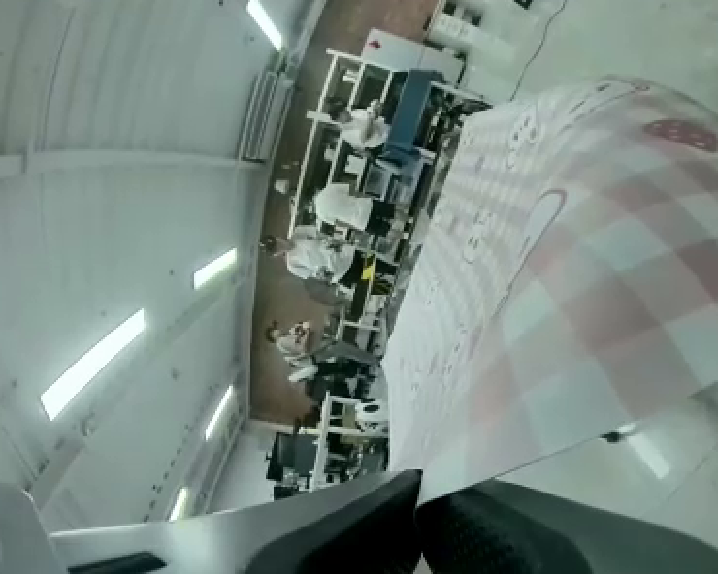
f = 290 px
**For point 295,101 and point 286,450, which is farther from the camera?**
point 295,101

**I need the actual distance from point 286,107 to point 363,134, not the on-screen one. (Unit: m)**
1.91

**Estimate depth: point 363,134. (Unit: m)**
3.06

**Judging by depth only, is point 286,107 nearer to the viewer than point 495,86?**
no

**Give an estimate of the distance between point 317,125 and point 295,101. (Unit: m)**
0.54

**distance point 495,86 and point 286,450
(Unit: m)**
4.47

